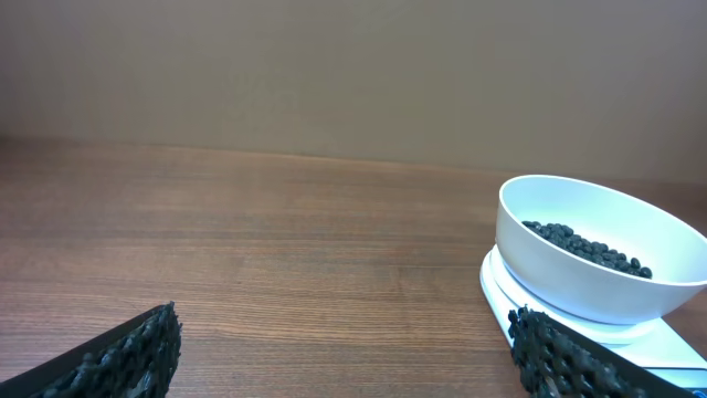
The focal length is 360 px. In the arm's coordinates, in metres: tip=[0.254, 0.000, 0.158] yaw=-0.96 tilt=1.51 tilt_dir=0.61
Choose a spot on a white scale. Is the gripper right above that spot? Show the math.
White scale: at (646, 342)
Spot straight below the gripper: below the image
Offset right in the image ≈ 0.257 m
Offset up in the image ≈ 0.133 m
Image right, in the arm's axes = (cos(yaw), sin(yaw)) = (cos(-0.96), sin(-0.96)) = (0.574, -0.819)
Image up, in the arm's axes = (-sin(yaw), cos(yaw)) = (0.819, 0.574)
Move = offset right × image right + offset up × image up = 0.257 × (0.574, -0.819) + 0.133 × (0.819, 0.574) = (0.256, -0.134) m
Goal = tip + move = (0.254, 0.000) + (0.256, -0.134) = (0.510, -0.134) m
Length of the move = √(0.256² + (-0.134)²) = 0.289 m
Lined up (within 0.02 m)? 0.289 ≥ 0.02, so no
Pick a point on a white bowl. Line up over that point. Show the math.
White bowl: at (608, 296)
Spot straight below the gripper: below the image
Offset right in the image ≈ 0.189 m
Offset up in the image ≈ 0.120 m
Image right, in the arm's axes = (cos(yaw), sin(yaw)) = (cos(-0.96), sin(-0.96)) = (0.574, -0.819)
Image up, in the arm's axes = (-sin(yaw), cos(yaw)) = (0.819, 0.574)
Move = offset right × image right + offset up × image up = 0.189 × (0.574, -0.819) + 0.120 × (0.819, 0.574) = (0.207, -0.086) m
Goal = tip + move = (0.254, 0.000) + (0.207, -0.086) = (0.461, -0.086) m
Length of the move = √(0.207² + (-0.086)²) = 0.224 m
Lined up to begin with (within 0.02 m)? 0.224 ≥ 0.02, so no
